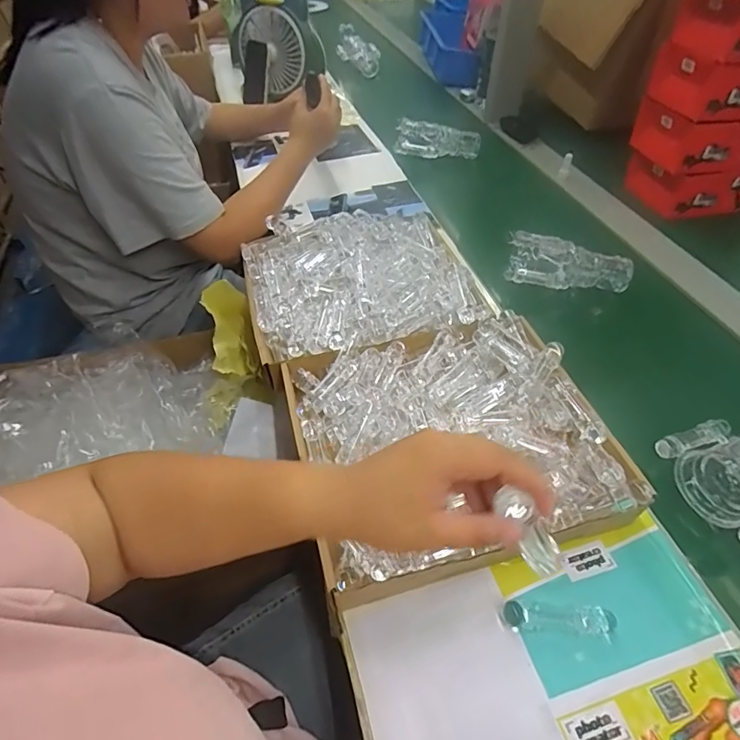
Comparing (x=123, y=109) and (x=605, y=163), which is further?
(x=605, y=163)

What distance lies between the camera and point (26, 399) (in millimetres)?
734

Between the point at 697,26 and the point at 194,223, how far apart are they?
2.925 feet

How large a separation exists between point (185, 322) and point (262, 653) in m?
0.628

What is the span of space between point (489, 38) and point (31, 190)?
3.571 ft

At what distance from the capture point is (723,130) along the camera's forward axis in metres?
0.823

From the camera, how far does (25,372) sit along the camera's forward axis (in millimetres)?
740

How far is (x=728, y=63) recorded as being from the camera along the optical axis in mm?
740

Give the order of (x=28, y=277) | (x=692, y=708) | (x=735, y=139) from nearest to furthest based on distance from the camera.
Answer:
(x=692, y=708)
(x=735, y=139)
(x=28, y=277)

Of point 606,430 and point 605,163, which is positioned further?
point 605,163

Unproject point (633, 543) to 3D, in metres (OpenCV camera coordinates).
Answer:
(0.262, 0.172, 0.472)

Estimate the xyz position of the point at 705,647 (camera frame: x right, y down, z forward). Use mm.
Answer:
(288, 238, 409)

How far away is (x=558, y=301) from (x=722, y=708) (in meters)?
0.562

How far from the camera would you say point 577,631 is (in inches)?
16.33

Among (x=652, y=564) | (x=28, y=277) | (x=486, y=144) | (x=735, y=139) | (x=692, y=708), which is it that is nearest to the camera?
(x=692, y=708)

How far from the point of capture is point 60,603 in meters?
0.252

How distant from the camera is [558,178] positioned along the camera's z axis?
3.391ft

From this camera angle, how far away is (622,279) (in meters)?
0.738

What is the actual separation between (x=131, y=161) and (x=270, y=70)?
2.321ft

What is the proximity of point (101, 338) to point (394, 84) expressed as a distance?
124.6cm

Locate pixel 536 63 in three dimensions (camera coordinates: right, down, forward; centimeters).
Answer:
(39.2, -72.1, 111.2)

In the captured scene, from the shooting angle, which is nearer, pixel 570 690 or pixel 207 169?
pixel 570 690

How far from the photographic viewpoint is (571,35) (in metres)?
1.146
